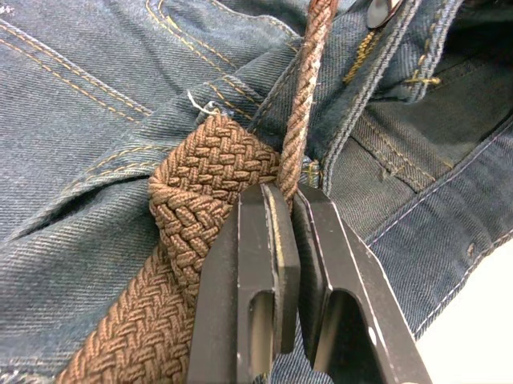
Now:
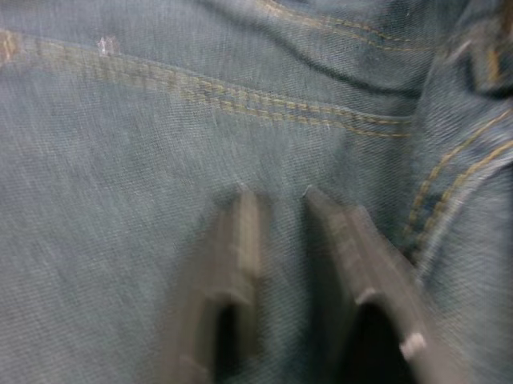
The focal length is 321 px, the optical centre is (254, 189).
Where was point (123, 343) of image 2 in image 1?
out of view
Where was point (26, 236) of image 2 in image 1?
out of view
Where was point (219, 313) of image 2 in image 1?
on the gripper
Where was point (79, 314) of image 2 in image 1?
out of view
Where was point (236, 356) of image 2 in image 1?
on the gripper
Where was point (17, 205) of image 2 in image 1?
out of view
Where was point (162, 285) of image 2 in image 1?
out of view
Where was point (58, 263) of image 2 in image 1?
out of view
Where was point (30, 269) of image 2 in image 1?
out of view
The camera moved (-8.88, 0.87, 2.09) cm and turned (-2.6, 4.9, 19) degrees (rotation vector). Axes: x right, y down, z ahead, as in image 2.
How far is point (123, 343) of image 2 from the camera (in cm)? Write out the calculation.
Match in image 1: out of view, so can't triangulate
Depth by eye ≈ 7.1 cm
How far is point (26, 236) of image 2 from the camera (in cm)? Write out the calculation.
Match in image 1: out of view, so can't triangulate
Depth by eye ≈ 7.9 cm
